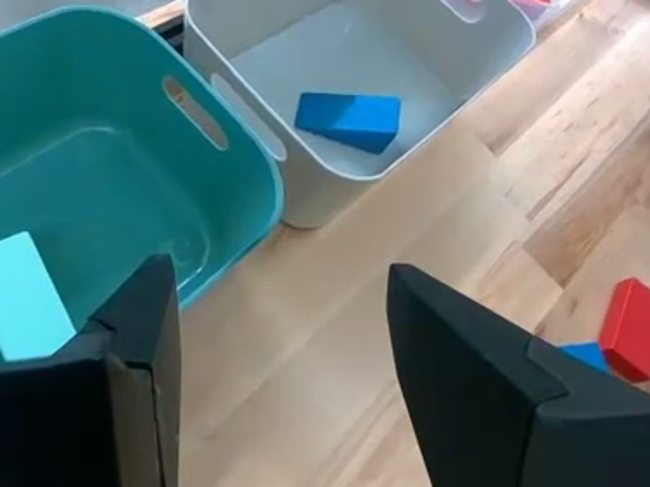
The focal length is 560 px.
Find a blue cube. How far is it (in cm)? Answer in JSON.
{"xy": [353, 120], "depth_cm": 35.9}
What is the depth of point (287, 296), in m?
0.312
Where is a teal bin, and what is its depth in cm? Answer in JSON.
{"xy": [57, 137], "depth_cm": 31.1}
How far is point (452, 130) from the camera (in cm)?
40.2
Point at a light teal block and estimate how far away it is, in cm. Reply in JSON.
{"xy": [12, 284], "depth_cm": 24.2}
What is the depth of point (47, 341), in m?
0.237
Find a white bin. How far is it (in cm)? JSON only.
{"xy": [337, 16], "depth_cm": 41.4}
